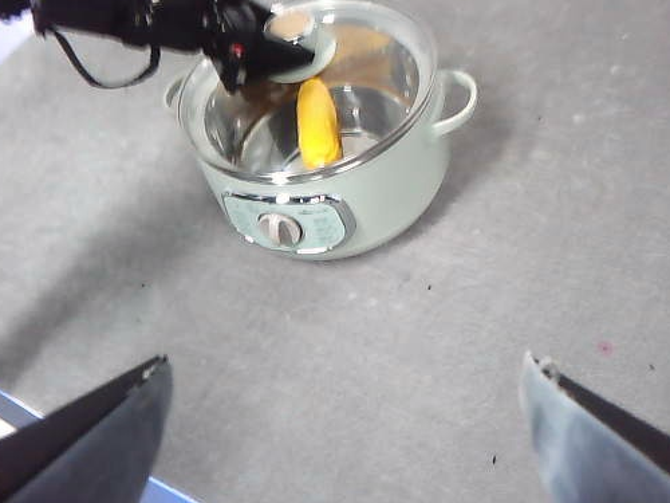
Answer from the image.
- Along the viewing direction, how far away is pixel (393, 120)? Answer in a sentence.
- Pixel (393, 120) sits 62 centimetres from the camera.
- Determine the distance from pixel (207, 74) to pixel (667, 455). Answer in a sentence.
- Measured in 3D, the distance from pixel (207, 74) to pixel (667, 455) is 56 centimetres.
- Roughly how far is pixel (393, 331) from pixel (354, 164) in the actual scene? Answer in a sentence.
- Measured point to point, pixel (393, 331) and pixel (354, 164) are 16 centimetres apart.
- What is the depth value of pixel (207, 74)? Answer in a sentence.
- Pixel (207, 74) has a depth from the camera of 59 centimetres.
- How far into the scene is pixel (393, 331), counting from the camera? Answer in a sentence.
- In this image, the depth of pixel (393, 331) is roughly 55 centimetres.
- Could you figure out which of pixel (354, 164) and pixel (667, 455) is farther away? Answer in a sentence.
- Ranking pixel (354, 164) and pixel (667, 455) by depth, the farther comes out as pixel (354, 164).
- Camera distance of pixel (386, 462)? Answer in a sentence.
- The distance between the lens and pixel (386, 462) is 48 centimetres.
